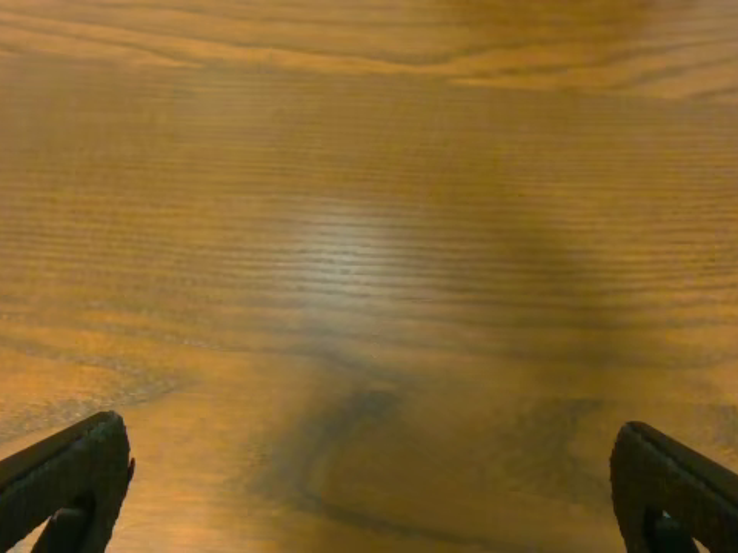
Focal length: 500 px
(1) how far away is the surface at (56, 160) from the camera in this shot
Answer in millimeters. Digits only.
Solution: 235
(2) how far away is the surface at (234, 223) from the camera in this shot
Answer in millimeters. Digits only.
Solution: 223
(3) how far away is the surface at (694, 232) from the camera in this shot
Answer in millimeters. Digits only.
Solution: 236
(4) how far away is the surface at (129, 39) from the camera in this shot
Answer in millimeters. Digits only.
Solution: 283
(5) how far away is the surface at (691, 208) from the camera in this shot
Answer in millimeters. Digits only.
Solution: 244
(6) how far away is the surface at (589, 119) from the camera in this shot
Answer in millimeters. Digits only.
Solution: 271
